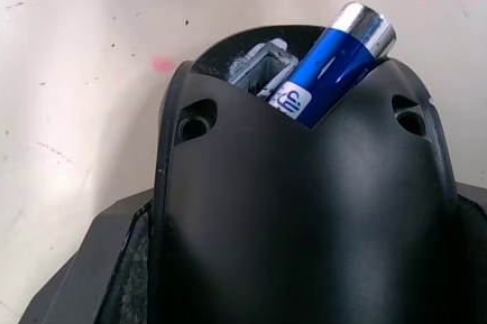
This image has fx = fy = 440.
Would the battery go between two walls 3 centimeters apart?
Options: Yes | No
Yes
